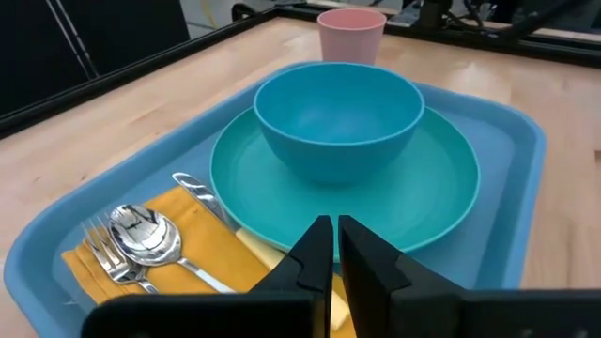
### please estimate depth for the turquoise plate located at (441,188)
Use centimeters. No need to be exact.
About 28 centimeters.

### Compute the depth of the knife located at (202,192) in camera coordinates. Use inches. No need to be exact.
About 12 inches.

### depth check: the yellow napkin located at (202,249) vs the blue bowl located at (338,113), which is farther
The blue bowl.

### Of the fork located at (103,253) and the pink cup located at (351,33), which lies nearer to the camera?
The fork.

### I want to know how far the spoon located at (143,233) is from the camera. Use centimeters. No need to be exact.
About 25 centimeters.

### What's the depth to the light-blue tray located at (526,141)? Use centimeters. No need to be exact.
About 33 centimeters.

